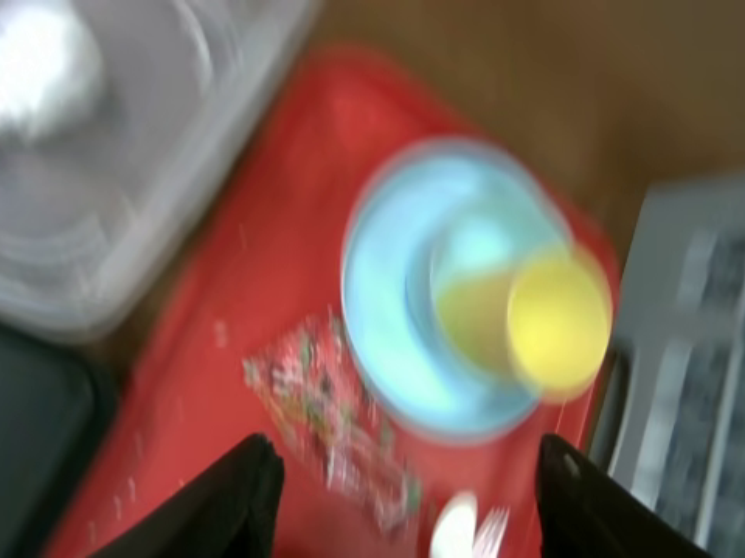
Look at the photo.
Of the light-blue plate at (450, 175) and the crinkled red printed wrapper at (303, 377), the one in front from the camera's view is the crinkled red printed wrapper.
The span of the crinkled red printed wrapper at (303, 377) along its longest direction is 12.7 cm.
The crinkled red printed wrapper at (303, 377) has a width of 5.5 cm.
